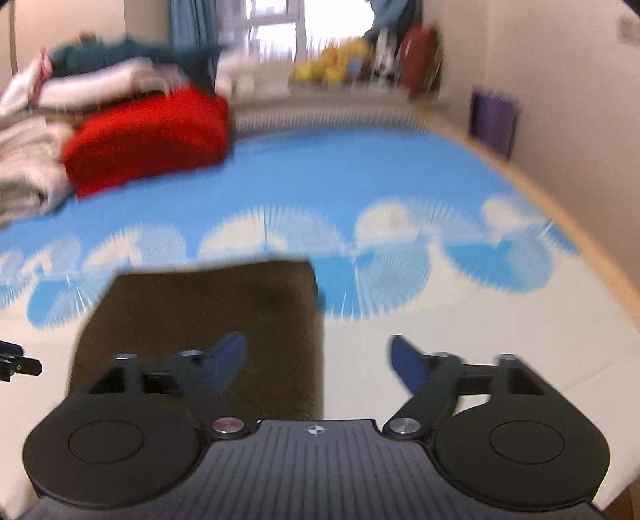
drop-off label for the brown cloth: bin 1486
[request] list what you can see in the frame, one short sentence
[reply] I can see a brown folded cloth, a pile of folded fabrics with a red one, a blue and white bed cover, a purple object by the wall, some yellow items near a window, and the black gripper.
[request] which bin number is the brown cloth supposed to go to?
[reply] bin 1486
[request] Tell which is farther away: the surface at [293, 353] or the surface at [305, 407].
[reply] The surface at [293, 353].
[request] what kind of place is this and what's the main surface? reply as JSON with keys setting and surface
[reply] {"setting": "bedroom", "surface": "bed"}
[request] Is the surface at [236, 294] or the purple box located at [494, 120] the nearer one?
[reply] The surface at [236, 294].
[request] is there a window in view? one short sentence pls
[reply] Yes, there's a window at the back of the room.
